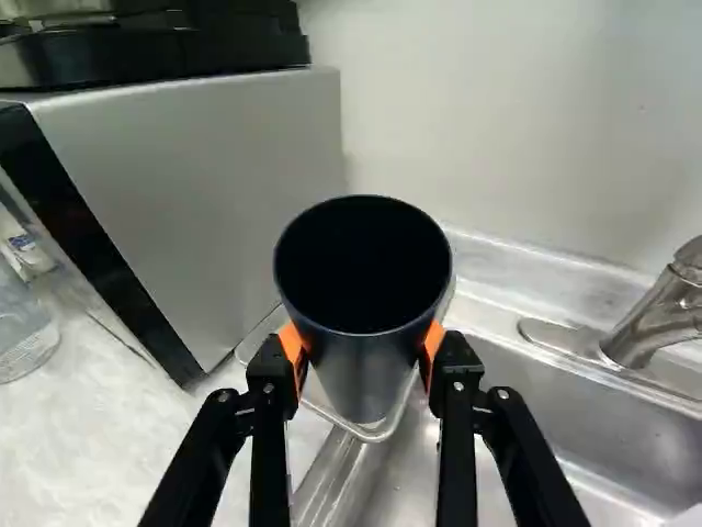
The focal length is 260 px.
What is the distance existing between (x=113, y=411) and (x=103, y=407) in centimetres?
1.6

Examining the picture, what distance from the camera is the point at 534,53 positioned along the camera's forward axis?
0.30m

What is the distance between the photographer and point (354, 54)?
386 mm

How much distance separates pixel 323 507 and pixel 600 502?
42.8cm

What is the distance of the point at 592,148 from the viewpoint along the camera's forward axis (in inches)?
12.72

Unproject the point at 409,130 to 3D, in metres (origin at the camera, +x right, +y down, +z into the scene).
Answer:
(0.079, -0.232, 0.413)

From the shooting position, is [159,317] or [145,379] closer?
[159,317]

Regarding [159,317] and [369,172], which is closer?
[159,317]

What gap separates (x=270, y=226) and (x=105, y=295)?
6.62 inches

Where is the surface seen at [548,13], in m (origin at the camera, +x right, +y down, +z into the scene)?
(0.210, -0.291, 0.274)

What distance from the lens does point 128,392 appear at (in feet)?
1.07

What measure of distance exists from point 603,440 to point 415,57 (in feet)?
1.99

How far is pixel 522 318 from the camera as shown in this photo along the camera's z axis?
0.41 metres

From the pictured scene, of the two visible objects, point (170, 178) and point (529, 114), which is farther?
point (529, 114)

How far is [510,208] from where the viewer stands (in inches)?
16.09

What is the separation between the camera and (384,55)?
370 mm

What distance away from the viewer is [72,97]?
0.15m
